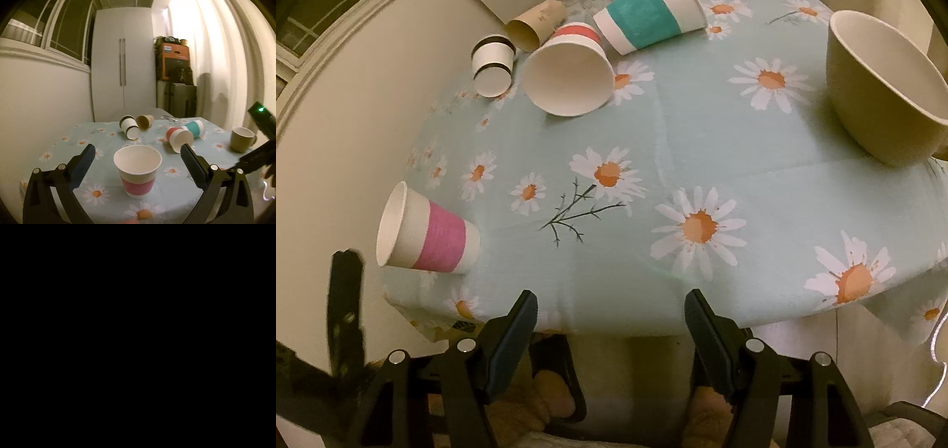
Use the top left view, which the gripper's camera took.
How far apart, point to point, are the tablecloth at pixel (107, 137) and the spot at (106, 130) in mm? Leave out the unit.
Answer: 86
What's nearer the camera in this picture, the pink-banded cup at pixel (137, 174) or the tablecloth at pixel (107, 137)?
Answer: pink-banded cup
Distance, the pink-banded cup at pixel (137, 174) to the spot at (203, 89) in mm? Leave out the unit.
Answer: 1209
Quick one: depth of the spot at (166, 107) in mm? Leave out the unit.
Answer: 1369
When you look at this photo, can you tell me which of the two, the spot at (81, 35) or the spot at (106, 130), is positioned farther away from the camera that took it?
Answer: spot at (81, 35)
